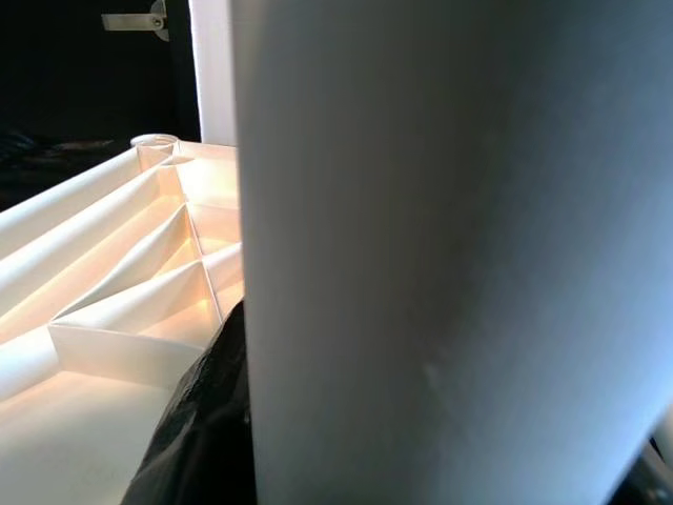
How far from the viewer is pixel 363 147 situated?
5.0 centimetres

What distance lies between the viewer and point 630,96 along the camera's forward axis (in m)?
0.045

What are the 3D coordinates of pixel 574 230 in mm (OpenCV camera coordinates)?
(28, -2, 51)

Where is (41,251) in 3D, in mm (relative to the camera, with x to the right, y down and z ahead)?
(-190, 2, 274)

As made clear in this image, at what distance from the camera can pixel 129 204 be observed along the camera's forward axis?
0.353 meters

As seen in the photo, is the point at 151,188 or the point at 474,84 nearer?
the point at 474,84

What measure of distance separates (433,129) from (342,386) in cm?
3.7

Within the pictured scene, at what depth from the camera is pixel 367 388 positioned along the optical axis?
0.199 ft

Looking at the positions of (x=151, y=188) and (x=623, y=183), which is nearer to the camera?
(x=623, y=183)

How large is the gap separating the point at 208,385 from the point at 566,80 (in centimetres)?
6.1

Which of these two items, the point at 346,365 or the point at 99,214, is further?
the point at 99,214

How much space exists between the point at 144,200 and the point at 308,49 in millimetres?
360

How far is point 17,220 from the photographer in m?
0.294

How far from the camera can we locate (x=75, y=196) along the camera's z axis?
34.1 centimetres

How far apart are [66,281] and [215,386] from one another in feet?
0.791

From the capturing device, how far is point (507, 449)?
2.51 inches

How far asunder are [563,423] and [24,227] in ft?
1.112

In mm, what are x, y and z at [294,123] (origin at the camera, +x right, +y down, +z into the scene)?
(-5, -14, 49)

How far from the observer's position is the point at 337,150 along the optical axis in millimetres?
50

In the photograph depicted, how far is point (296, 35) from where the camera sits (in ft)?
0.150
